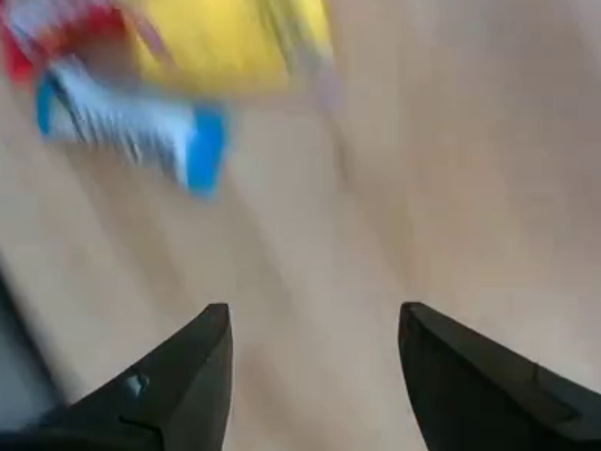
Operator: Is nudging the red candy at (54, 9) to the right in the camera frame the way to close the gap between it and the gripper?
Robot: Yes.
Operator: If you nudge a selection box from the red candy at (54, 9) to the yellow pack on this image using arrow keys, do you press left or right?
Robot: Right.
